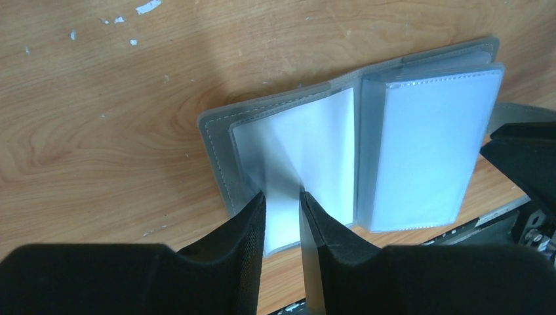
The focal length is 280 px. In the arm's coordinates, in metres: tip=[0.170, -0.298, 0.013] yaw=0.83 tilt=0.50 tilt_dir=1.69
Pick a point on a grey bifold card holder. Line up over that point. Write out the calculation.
Grey bifold card holder: at (367, 138)
Spot straight below the gripper: (281, 195)
Error right in the picture ≈ 0.044 m
Error up in the picture ≈ 0.029 m
Picture right, in the arm's axes = (cos(yaw), sin(yaw)) = (cos(0.83), sin(0.83)) = (0.675, 0.738)
Picture up, in the arm's axes = (-sin(yaw), cos(yaw)) = (-0.738, 0.675)
Move = error right × picture right + error up × picture up = 0.044 × (0.675, 0.738) + 0.029 × (-0.738, 0.675) = (0.008, 0.052) m
New position = tip + move = (0.170, -0.298) + (0.008, 0.052) = (0.178, -0.246) m
Distance to move = √(0.008² + 0.052²) = 0.053 m
Lined up before moving (within 0.02 m)? 0.053 ≥ 0.02, so no
